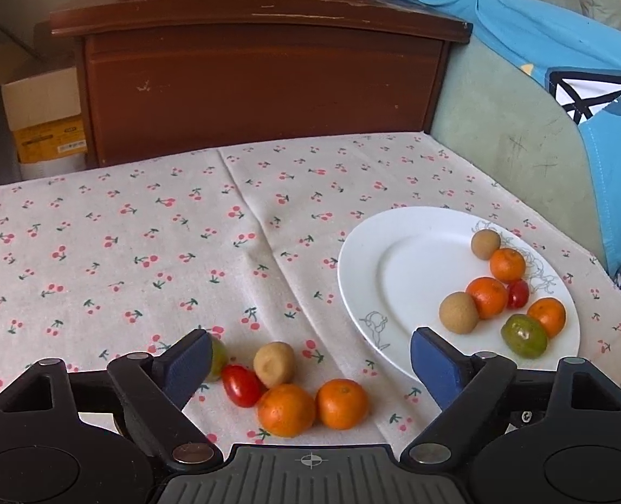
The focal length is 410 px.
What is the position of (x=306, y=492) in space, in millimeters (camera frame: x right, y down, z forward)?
(-1, 36, 53)

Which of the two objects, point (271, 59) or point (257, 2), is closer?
point (257, 2)

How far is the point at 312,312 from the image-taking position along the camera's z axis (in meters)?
0.28

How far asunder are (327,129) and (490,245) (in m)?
0.26

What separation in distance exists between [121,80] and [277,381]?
1.108 ft

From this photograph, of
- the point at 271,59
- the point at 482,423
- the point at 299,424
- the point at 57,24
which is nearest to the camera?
the point at 482,423

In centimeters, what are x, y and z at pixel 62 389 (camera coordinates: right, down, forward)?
(-5.5, 3.1, 7.4)

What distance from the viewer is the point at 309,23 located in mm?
375

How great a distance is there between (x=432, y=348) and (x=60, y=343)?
0.23 meters

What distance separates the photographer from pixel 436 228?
1.148ft

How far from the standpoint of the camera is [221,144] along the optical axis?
445mm

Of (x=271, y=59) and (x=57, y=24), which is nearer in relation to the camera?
(x=57, y=24)

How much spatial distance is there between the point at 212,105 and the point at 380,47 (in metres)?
0.21

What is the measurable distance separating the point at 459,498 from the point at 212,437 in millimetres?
179

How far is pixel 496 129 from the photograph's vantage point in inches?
17.16

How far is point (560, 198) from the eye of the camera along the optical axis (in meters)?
0.37

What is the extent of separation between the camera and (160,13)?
31.7 cm

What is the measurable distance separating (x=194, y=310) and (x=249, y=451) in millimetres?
213

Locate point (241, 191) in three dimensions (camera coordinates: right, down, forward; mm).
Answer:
(-63, -56, 369)

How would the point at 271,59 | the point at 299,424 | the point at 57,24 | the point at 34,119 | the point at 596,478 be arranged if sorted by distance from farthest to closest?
the point at 34,119
the point at 271,59
the point at 57,24
the point at 299,424
the point at 596,478

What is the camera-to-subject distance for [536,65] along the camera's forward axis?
13.86 inches

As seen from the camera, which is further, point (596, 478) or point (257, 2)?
point (257, 2)

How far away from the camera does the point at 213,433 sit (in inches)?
7.92
